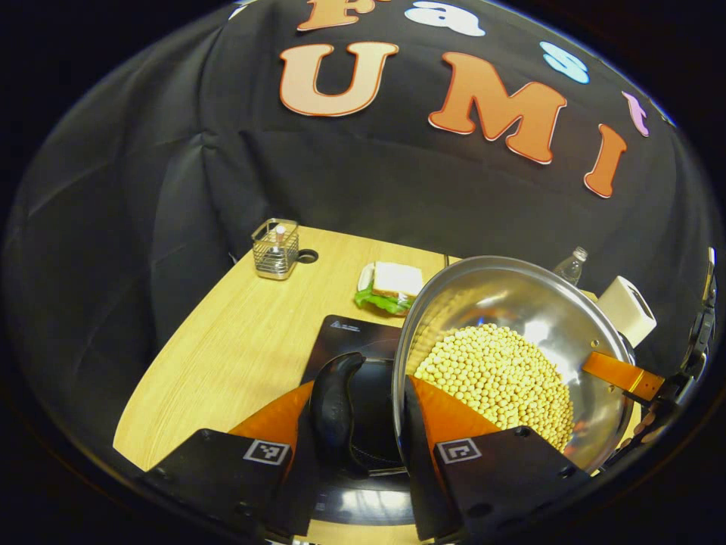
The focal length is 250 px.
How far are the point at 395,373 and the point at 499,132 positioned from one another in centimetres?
63.7

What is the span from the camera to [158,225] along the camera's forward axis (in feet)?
1.470

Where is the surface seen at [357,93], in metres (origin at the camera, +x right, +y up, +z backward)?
(-0.013, 0.515, -0.453)

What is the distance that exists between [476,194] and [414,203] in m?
0.179

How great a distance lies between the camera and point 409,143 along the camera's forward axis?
53.2cm

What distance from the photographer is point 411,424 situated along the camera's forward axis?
0.261 feet

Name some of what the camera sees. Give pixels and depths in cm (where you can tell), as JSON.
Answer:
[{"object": "black side handle", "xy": [333, 401], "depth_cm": 9.6}, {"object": "wire basket", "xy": [274, 248]}, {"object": "steel pot", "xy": [520, 303], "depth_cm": 21.7}, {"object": "black induction cooktop", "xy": [349, 341], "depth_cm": 32.9}, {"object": "sandwich", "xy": [392, 286], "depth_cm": 45.9}]

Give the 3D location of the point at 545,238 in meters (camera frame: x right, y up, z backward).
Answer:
(0.510, 0.109, -0.529)

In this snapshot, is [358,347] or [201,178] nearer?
[358,347]

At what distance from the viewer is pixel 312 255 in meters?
0.566

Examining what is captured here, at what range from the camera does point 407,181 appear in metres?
0.603

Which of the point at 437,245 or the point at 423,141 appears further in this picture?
the point at 437,245

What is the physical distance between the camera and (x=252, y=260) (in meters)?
0.505

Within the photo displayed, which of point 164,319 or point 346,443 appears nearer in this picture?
point 346,443

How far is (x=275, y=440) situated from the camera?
0.216 ft

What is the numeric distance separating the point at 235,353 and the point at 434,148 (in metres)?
0.660

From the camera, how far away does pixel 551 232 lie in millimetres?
510

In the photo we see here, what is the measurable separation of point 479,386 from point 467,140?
60.2cm
